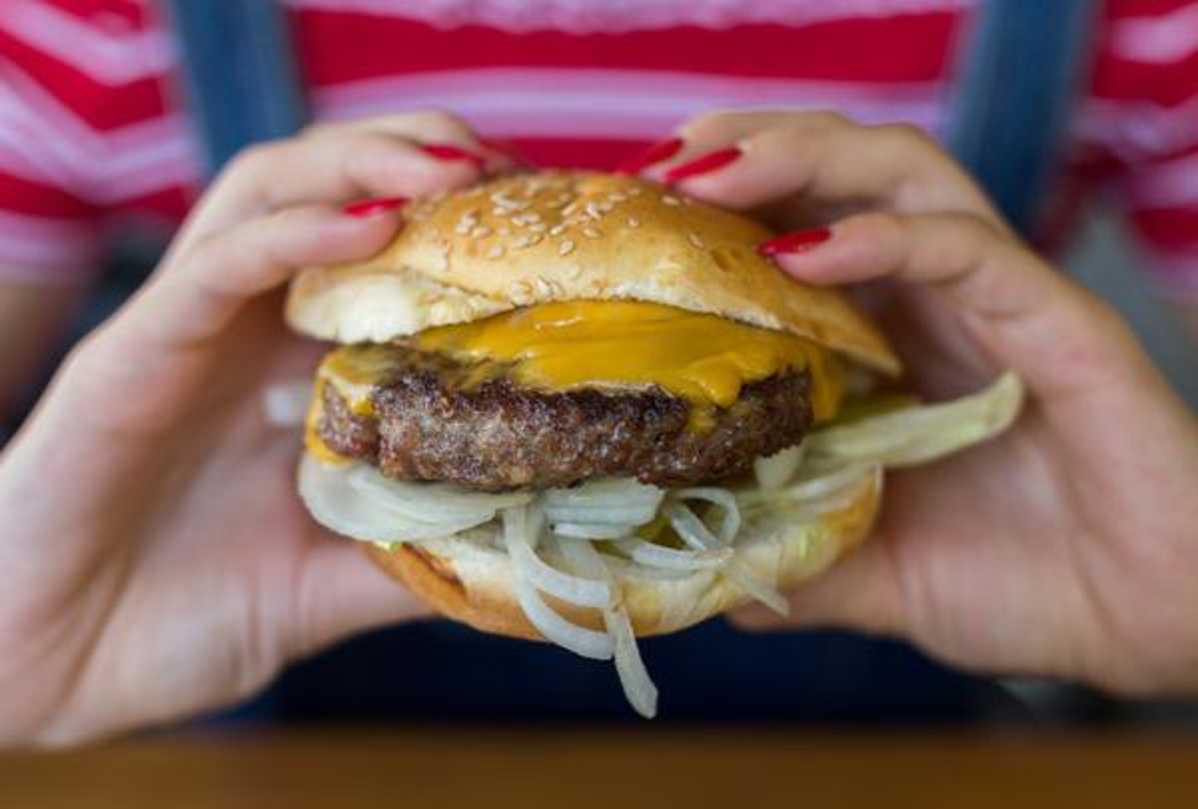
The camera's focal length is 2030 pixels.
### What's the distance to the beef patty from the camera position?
I'd estimate 0.367m.

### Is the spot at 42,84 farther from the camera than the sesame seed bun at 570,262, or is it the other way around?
I think the spot at 42,84.

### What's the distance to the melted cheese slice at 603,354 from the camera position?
0.365m from the camera.

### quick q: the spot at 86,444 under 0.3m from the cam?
No

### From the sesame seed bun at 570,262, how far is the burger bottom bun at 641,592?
My estimate is 0.062m.

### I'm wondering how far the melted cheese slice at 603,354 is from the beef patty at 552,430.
Just about 0.017m.

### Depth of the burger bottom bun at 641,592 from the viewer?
I'd say 0.372m.

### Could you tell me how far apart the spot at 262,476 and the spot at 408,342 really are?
Around 0.066m.

